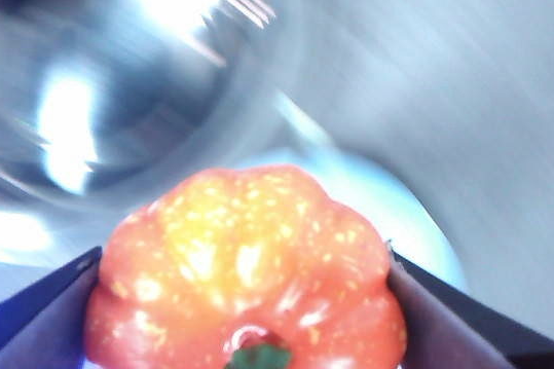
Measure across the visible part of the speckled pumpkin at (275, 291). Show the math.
True span ≈ 7.5 cm
Opposite edges: (95, 291), (389, 291)
Span in the image = 389 - 95 = 294 px
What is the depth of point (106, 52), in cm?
31.8
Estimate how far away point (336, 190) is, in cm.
34.9
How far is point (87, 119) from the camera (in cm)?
32.3
